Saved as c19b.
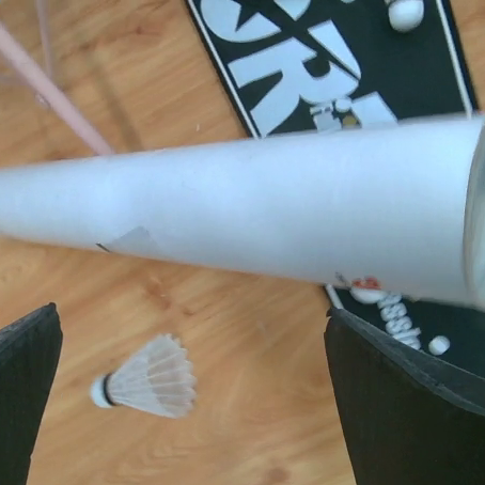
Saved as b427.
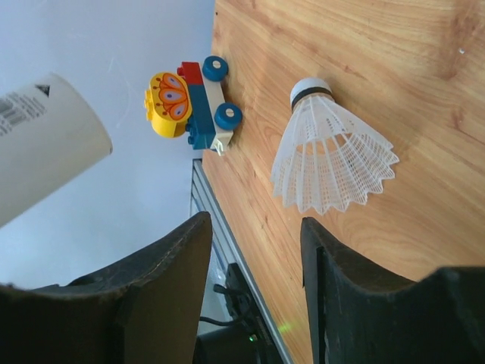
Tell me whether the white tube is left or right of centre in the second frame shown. left
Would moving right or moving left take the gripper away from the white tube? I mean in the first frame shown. left
